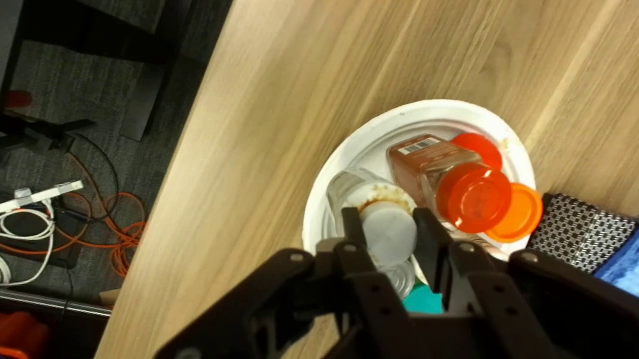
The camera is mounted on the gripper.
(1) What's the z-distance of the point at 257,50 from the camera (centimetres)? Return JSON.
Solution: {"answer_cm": 28.1}
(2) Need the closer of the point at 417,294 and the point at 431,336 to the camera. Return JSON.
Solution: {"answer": "point at 431,336"}
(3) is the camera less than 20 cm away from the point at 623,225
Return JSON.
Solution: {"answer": false}
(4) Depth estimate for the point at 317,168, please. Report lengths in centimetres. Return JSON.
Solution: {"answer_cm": 31.4}
